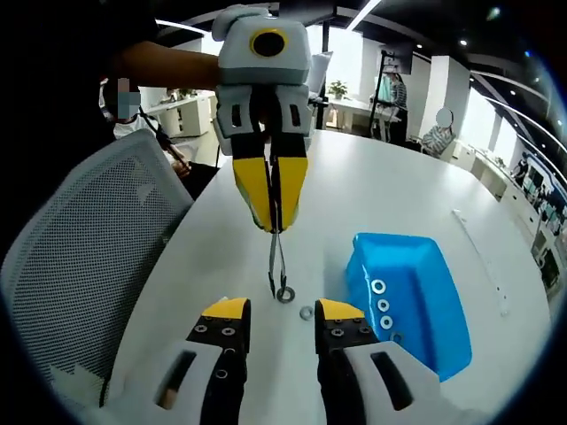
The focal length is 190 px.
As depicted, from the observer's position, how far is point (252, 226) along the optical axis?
0.859ft

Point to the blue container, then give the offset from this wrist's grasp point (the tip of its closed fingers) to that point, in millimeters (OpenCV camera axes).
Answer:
(425, 283), offset (175, 23, 51)

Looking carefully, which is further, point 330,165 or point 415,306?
point 330,165

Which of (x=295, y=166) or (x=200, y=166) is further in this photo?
(x=200, y=166)

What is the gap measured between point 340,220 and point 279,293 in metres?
0.152

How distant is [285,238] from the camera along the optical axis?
24.8 cm

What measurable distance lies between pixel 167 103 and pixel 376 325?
4106 millimetres

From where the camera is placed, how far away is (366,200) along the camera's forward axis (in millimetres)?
328

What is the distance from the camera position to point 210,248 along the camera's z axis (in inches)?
8.93

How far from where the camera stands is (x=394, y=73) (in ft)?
3.938

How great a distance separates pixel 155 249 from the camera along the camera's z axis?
0.750 ft

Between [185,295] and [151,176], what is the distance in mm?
185

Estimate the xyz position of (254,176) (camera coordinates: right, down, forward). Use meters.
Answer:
(-0.018, -0.025, 0.112)

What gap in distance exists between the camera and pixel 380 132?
1.922 m

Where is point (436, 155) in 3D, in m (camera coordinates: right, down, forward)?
(1.668, -0.674, 1.470)

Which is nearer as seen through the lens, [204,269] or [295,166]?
[295,166]

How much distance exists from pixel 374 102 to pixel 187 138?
3033 mm

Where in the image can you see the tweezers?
(275, 260)

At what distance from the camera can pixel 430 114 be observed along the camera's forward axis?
2.572m
